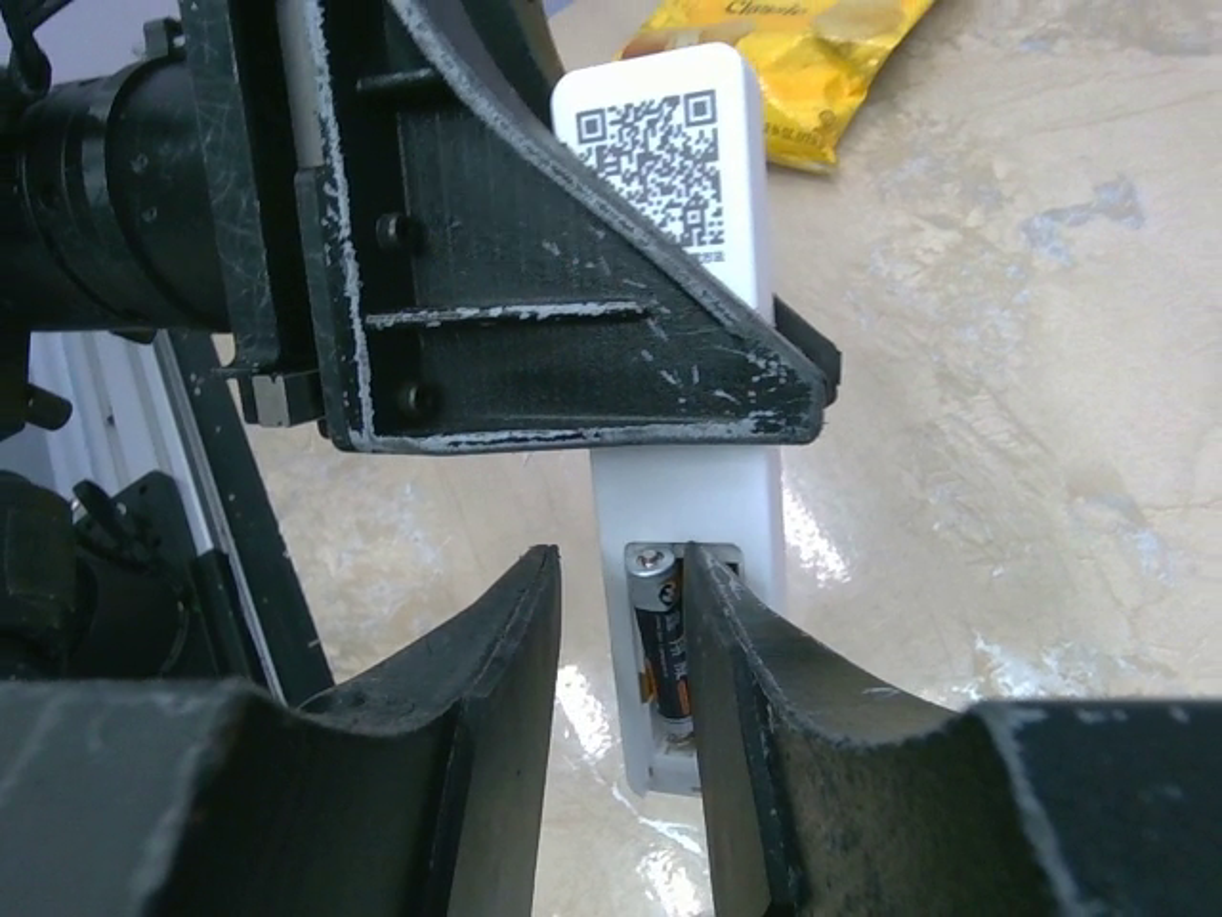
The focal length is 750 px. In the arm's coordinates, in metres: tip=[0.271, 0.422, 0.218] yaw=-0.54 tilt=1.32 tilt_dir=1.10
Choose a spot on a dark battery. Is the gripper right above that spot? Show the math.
Dark battery: pixel (655, 572)
Where the gripper would land: (623, 564)
Error right in the image ≈ 0.007 m
Error up in the image ≈ -0.002 m
Image right, in the arm's axes = (cos(yaw), sin(yaw)) = (cos(-0.54), sin(-0.54)) = (0.858, -0.514)
Image up, in the arm's axes = (-sin(yaw), cos(yaw)) = (0.514, 0.858)
Move = error right × image right + error up × image up = 0.007 × (0.858, -0.514) + (-0.002) × (0.514, 0.858) = (0.005, -0.005) m
Target = tip + move = (0.271, 0.422) + (0.005, -0.005) = (0.276, 0.417) m
Length of the move = √(0.005² + (-0.005)²) = 0.007 m
Lined up (within 0.02 m)? 0.007 < 0.02, so yes
